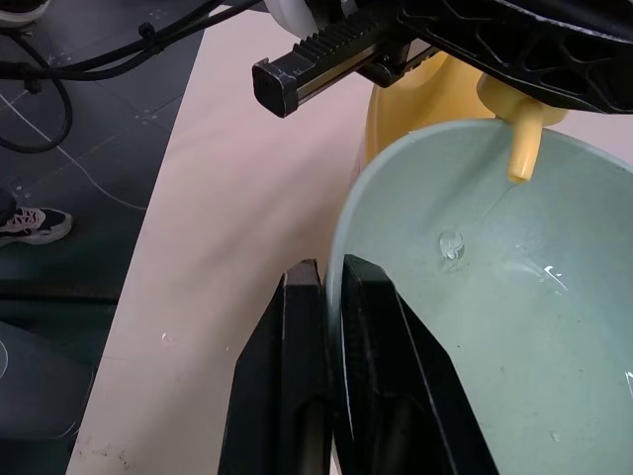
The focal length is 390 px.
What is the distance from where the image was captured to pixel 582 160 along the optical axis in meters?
0.130

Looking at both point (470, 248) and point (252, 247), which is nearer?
point (470, 248)

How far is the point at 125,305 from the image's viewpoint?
0.231 m

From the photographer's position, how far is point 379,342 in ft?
0.213

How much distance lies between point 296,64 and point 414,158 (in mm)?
43

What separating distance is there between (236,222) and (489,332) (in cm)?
18.3

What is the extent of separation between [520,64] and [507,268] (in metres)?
0.081

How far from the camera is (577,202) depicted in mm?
136

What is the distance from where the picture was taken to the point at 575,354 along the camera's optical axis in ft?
0.439

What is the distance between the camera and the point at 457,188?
0.129 meters

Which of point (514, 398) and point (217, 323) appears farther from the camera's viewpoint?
point (217, 323)

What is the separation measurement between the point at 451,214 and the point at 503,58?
0.056m

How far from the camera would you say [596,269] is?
139mm

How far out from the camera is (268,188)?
290 millimetres

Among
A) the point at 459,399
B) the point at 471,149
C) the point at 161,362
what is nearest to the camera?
the point at 459,399

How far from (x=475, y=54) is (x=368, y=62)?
0.030 m

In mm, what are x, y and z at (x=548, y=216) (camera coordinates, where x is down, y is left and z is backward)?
(-8, -86, -140)

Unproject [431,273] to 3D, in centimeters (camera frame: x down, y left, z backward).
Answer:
(1.3, -4.2, -13.6)

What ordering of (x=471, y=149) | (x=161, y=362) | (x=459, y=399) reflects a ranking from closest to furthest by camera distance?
1. (x=459, y=399)
2. (x=471, y=149)
3. (x=161, y=362)

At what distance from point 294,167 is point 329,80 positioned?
20.6 centimetres

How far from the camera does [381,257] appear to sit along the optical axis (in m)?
0.126

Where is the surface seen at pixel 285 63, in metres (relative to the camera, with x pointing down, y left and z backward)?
(-0.040, 0.006, -0.089)

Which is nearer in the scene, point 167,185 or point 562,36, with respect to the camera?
point 562,36
